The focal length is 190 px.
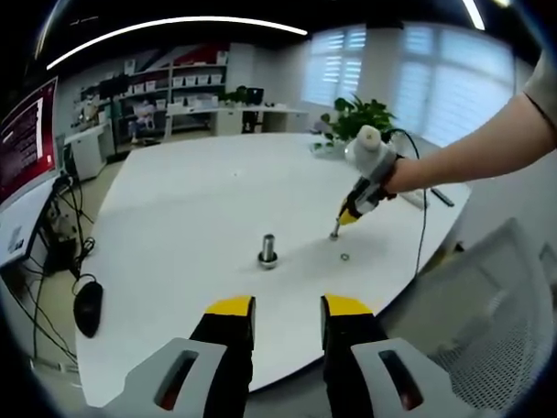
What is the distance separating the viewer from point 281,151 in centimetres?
92.9

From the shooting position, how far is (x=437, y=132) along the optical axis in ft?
5.423

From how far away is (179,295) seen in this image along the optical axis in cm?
27.1

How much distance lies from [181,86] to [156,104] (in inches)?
30.64

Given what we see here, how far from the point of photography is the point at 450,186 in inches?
38.33

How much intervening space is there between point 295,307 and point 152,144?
389.1cm

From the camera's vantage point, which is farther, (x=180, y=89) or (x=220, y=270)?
(x=180, y=89)

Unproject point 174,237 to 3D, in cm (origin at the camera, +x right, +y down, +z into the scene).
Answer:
(-22.8, 6.2, 37.9)

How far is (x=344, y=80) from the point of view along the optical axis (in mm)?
2699

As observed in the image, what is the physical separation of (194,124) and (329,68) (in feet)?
10.983

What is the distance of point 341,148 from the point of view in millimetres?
935

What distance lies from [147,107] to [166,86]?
79.1 cm

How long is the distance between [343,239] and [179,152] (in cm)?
82.8

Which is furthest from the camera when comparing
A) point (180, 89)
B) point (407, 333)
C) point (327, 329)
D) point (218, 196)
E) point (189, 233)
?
point (180, 89)

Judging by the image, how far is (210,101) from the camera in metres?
2.737

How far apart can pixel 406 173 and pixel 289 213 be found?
0.996 ft

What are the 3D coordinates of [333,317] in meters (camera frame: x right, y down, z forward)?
(0.026, 0.052, 0.080)

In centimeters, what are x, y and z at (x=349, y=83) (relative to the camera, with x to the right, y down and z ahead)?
(117.2, -211.7, 262.6)

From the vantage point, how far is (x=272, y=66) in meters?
4.355

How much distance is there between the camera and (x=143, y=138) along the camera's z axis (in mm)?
3161

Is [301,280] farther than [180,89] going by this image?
No

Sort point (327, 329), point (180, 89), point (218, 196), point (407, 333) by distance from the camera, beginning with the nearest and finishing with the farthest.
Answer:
1. point (327, 329)
2. point (407, 333)
3. point (218, 196)
4. point (180, 89)

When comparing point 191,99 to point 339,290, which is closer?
point 339,290
